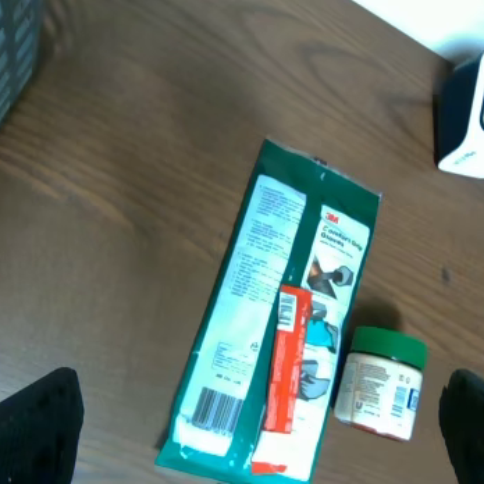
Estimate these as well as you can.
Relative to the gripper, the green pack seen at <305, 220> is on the right.
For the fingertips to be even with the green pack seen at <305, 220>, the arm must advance 323 millimetres.
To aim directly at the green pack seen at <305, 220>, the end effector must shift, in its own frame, down.
